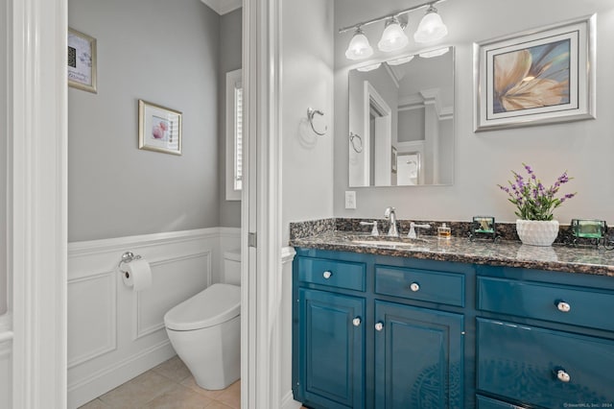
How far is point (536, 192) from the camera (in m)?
1.509
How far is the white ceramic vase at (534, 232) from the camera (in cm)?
143.8
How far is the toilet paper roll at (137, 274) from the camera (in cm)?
189.1
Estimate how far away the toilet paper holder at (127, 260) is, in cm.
196.2
